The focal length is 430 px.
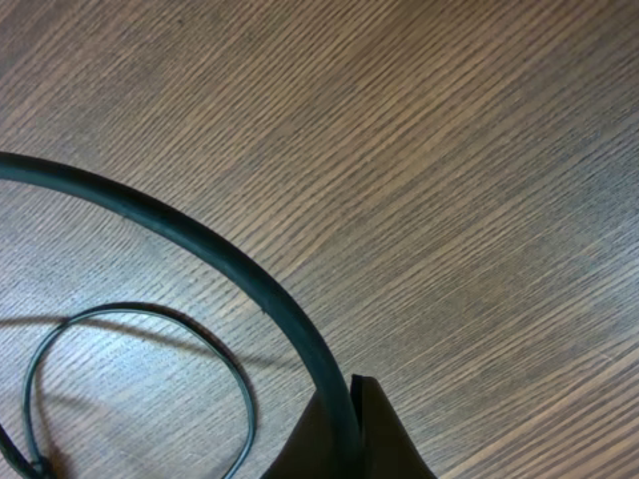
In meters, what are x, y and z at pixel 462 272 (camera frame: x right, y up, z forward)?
(0.061, -0.014, 0.180)

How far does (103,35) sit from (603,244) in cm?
22.5

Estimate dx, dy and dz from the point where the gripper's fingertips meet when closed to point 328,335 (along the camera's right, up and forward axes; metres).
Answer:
(-0.003, -0.009, 0.100)

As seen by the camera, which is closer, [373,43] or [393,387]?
[373,43]

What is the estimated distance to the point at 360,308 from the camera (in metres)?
0.19

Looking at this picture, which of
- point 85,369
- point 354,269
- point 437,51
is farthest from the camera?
point 85,369

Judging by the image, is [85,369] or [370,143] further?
[85,369]

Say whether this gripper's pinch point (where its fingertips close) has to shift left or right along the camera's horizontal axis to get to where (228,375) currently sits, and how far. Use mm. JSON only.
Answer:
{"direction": "left", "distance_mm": 49}

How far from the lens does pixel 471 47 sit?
0.534 feet

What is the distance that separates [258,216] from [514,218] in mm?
108

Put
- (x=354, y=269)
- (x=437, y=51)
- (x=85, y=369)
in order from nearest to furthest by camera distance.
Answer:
(x=437, y=51) → (x=354, y=269) → (x=85, y=369)

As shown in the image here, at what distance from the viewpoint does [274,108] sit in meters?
0.18

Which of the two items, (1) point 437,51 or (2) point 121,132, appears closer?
(1) point 437,51

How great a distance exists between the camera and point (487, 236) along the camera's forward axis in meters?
0.17

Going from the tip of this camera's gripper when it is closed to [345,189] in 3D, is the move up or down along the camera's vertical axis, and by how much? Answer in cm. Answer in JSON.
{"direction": "up", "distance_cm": 5.6}

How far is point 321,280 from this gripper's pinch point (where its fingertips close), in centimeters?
9.7

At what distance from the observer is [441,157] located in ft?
0.57

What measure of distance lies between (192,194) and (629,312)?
193mm

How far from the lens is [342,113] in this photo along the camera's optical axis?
0.18 m

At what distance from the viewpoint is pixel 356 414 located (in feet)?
0.24

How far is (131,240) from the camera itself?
0.20 metres

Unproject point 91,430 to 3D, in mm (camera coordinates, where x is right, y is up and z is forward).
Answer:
(-114, -96, 224)

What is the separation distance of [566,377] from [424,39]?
155 mm

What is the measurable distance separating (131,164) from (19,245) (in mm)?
70

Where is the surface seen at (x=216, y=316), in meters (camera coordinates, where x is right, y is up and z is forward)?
(-0.047, -0.035, 0.201)

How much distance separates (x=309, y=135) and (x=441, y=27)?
0.07m

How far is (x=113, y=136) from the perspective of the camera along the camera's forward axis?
0.19m
